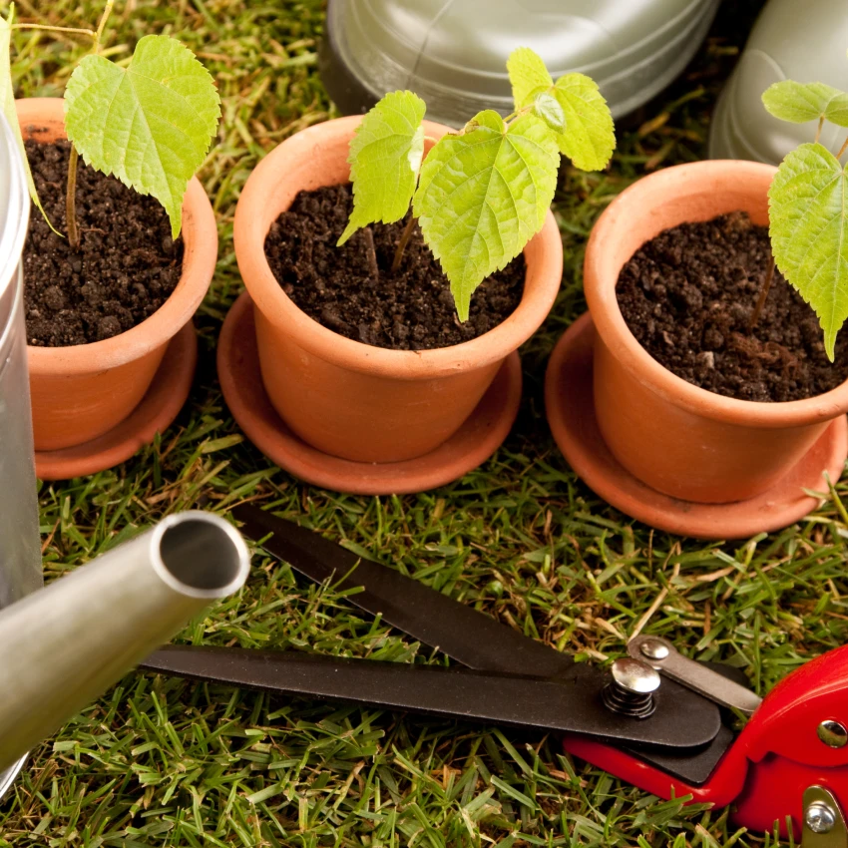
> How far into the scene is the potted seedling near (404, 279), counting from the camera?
The depth is 19 inches.
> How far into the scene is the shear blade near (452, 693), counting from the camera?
The depth is 17 inches.
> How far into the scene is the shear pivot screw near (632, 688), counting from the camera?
The depth is 17 inches.
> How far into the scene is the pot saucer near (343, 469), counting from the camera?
The depth is 20 inches.
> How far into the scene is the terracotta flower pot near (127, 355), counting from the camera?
The depth is 17 inches.
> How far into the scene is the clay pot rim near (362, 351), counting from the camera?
The depth is 17 inches.
